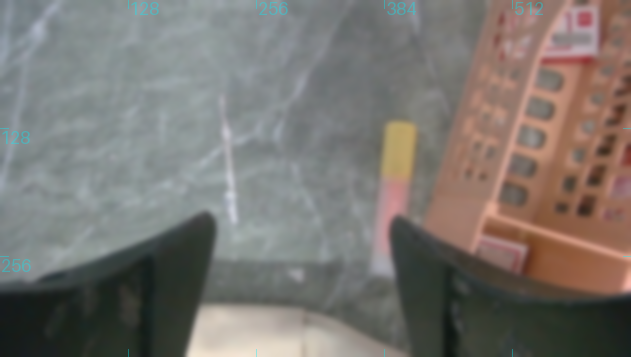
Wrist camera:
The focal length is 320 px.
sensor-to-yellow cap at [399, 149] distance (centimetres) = 23.9
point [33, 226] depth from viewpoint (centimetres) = 26.5
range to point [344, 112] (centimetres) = 25.8
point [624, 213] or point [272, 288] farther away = point [272, 288]
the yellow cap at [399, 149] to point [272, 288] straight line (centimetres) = 14.9
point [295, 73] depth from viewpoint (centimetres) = 25.9
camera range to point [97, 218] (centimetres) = 26.4
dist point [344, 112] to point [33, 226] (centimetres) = 27.6
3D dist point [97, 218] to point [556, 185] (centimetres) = 36.5
